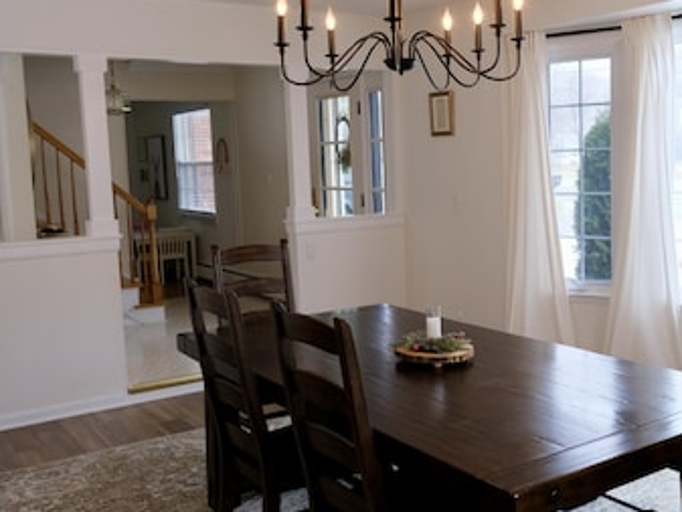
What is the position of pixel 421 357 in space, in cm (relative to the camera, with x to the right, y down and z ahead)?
(27, 33, 266)

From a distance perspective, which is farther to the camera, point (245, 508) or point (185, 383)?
point (185, 383)

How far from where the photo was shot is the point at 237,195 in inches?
352

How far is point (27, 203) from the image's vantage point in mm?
6366

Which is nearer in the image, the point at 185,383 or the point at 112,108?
the point at 185,383

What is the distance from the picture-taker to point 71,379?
490 centimetres

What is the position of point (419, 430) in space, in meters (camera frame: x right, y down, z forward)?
(0.20, 0.44, 2.06)

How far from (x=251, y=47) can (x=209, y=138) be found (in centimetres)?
445

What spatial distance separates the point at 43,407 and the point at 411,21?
3.38 meters

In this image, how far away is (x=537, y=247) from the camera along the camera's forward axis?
189 inches

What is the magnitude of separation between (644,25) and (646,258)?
124cm

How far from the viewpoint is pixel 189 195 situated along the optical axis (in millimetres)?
10257

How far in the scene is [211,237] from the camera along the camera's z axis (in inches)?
380

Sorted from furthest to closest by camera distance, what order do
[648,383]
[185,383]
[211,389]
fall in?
[185,383], [211,389], [648,383]

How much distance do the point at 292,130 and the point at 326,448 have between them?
3.60 metres

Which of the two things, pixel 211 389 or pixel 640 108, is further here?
pixel 640 108

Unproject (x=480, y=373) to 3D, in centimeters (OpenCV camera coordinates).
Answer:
(44, 37, 255)

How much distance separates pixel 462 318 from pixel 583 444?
143 inches

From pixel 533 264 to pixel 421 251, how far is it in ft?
3.93

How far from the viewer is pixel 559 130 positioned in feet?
15.9

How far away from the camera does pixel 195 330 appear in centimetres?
303

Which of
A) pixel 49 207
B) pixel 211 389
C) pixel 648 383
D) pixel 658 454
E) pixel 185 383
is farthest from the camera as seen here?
pixel 49 207

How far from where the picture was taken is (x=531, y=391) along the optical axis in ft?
7.62
